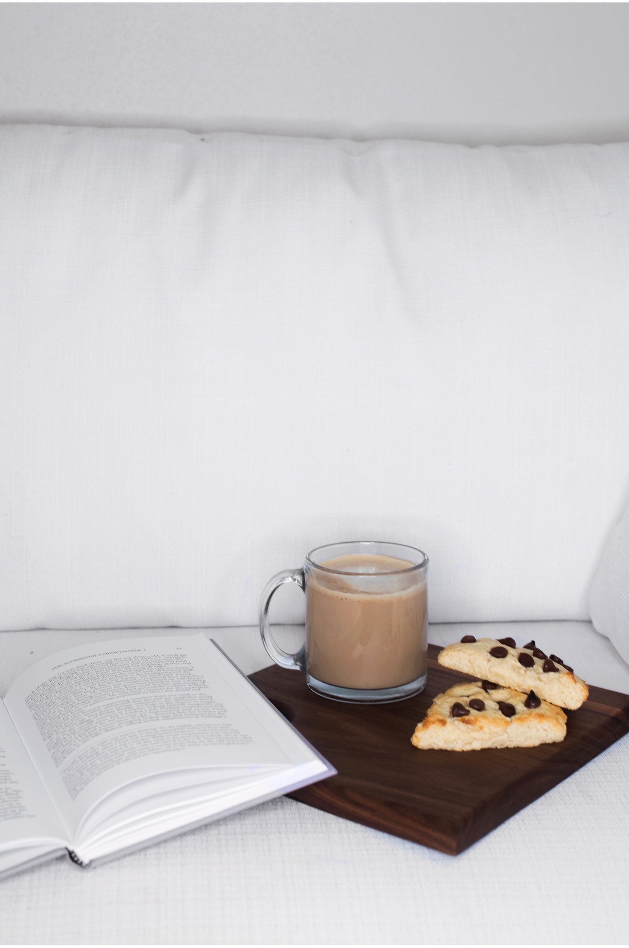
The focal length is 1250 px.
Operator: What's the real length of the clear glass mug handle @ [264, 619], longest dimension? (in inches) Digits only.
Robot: 2.7
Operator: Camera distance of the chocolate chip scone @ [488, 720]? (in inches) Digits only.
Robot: 30.4
